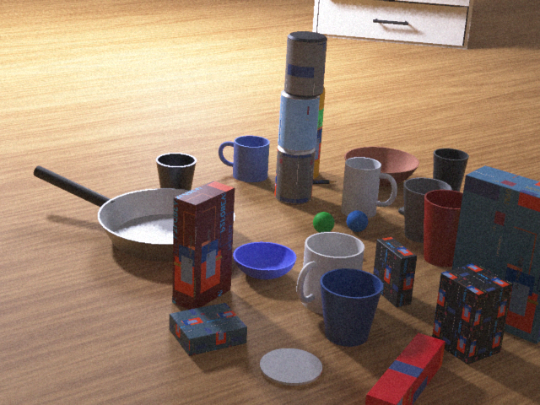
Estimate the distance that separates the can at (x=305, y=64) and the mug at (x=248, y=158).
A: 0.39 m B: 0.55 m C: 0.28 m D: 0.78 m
C

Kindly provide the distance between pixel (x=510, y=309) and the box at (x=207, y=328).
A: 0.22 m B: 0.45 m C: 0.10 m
B

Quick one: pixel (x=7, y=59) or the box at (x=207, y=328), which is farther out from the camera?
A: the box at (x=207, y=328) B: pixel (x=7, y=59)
B

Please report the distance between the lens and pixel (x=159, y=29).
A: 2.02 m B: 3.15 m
B

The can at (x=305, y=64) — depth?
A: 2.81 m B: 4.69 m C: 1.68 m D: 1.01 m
C

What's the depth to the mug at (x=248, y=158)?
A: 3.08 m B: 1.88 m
B

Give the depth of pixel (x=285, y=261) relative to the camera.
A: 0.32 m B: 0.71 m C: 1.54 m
C

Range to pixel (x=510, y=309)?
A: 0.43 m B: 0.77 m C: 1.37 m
C

